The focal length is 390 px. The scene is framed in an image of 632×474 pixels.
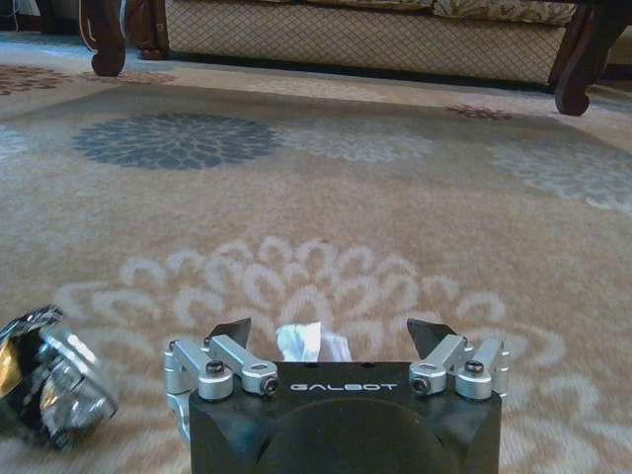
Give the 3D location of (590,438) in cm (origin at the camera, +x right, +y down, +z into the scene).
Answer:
(17.3, 12.3, 23.7)

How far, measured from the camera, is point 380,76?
67.48 inches

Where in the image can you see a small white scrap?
(300, 342)

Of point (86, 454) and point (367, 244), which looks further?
point (367, 244)

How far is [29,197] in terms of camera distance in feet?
1.55

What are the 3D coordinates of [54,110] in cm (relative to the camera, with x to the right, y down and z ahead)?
(-56.4, -28.7, 84.6)

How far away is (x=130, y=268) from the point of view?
359 millimetres

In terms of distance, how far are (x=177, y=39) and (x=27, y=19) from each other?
162.4 centimetres

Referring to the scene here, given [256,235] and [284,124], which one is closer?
[256,235]

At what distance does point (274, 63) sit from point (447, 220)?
1.49m

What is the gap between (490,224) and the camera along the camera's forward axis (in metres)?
0.49

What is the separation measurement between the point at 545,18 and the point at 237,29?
4.029 ft

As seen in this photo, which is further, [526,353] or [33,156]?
[33,156]

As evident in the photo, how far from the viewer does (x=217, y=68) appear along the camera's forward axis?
62.76 inches

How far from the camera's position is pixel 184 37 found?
5.421 ft

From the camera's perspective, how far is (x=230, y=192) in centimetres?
52.6

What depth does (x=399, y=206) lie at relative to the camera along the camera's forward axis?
520mm

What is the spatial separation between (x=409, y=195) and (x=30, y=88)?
1.06 meters
